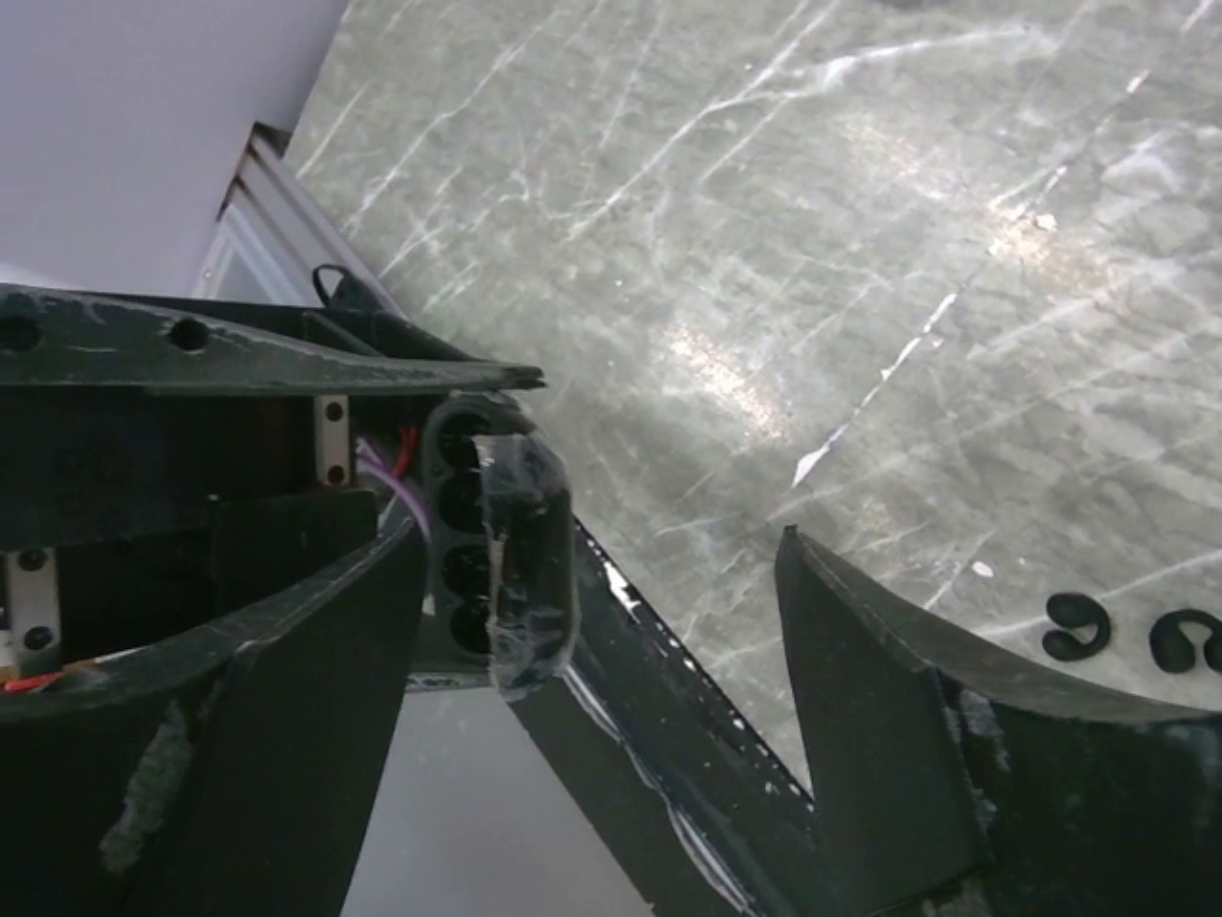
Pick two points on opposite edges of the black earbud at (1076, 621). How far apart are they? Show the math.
Real span: about 2.5 cm
Opposite edges: (1076, 595), (1076, 660)
Span in pixels = 660 - 595 = 65 px
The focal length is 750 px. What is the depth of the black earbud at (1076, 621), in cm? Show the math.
Distance = focal length * real span / span in pixels = 750 * 2.5 / 65 = 28.8 cm
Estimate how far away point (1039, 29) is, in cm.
30.0
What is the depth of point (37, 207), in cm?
57.0
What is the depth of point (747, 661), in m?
0.371
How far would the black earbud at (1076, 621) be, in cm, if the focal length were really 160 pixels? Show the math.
Distance = focal length * real span / span in pixels = 160 * 2.5 / 65 = 6.2 cm
